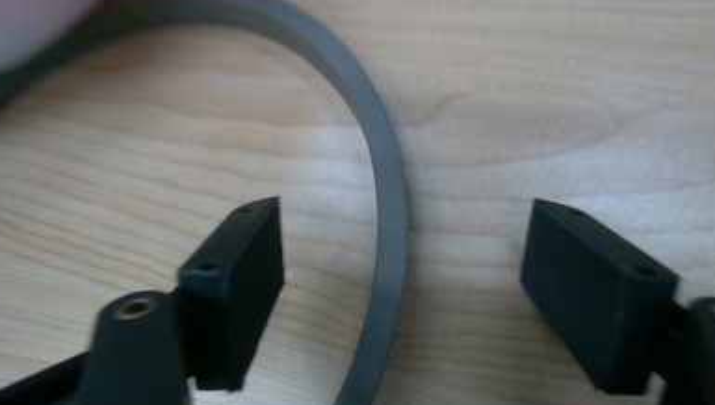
the surface at (520, 342) camera depth (inches) ... 4.0
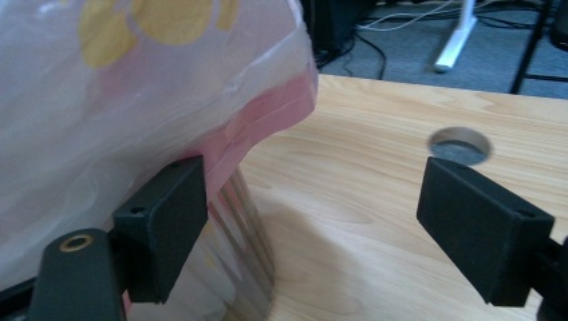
the surface at (535, 278) camera depth (inches) ... 2.6
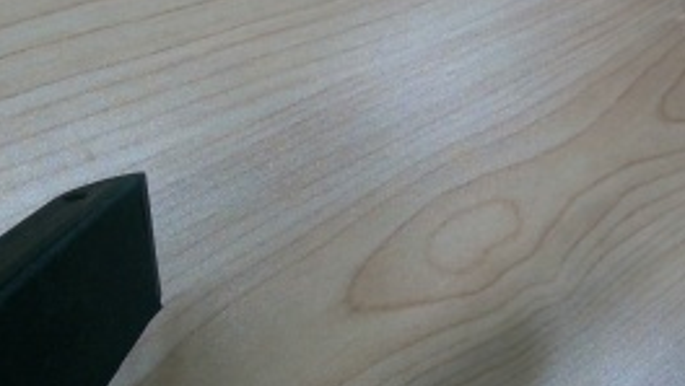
the surface at (377, 325) camera depth (inches) ... 4.4
